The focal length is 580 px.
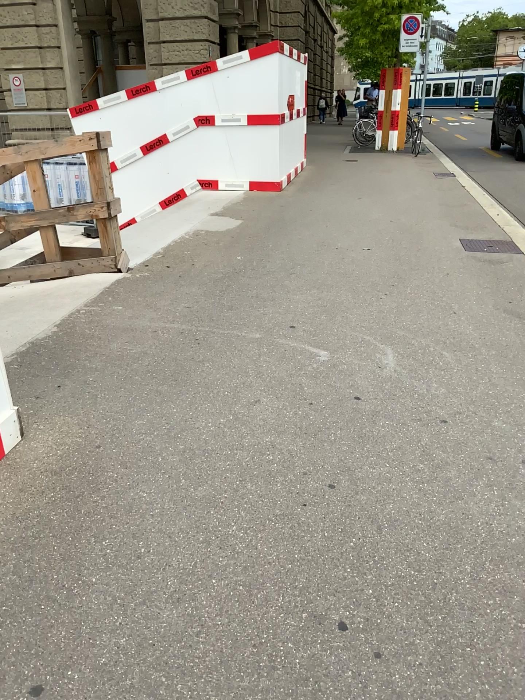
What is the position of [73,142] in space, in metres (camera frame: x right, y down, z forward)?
(-1.49, -1.62, 4.56)

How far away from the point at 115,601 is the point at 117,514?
40 centimetres

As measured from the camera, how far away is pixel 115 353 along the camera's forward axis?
3.35m

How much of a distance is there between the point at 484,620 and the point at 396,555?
323 millimetres

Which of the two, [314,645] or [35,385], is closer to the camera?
[314,645]

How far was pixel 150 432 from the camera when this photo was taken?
8.50ft

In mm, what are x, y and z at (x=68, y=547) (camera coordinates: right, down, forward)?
(-650, 662, 1933)

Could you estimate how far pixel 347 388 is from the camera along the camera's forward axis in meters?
2.96

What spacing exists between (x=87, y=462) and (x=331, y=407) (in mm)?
1136

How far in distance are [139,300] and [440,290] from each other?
7.39 ft

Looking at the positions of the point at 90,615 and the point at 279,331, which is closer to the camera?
the point at 90,615

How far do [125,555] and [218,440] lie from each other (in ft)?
2.43

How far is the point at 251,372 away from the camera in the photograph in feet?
10.3

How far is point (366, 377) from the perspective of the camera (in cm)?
307

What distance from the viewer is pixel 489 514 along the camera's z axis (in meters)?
2.10

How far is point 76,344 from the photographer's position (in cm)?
345

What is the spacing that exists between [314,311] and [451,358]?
1.03 metres

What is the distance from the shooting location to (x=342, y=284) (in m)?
4.53

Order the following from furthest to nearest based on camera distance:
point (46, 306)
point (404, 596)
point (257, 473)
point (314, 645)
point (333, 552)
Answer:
point (46, 306) → point (257, 473) → point (333, 552) → point (404, 596) → point (314, 645)

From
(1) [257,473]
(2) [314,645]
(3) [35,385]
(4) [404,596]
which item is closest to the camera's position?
(2) [314,645]

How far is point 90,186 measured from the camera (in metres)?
4.66

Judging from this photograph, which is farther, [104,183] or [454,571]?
[104,183]

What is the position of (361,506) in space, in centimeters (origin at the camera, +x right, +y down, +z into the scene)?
(36, 58, 213)
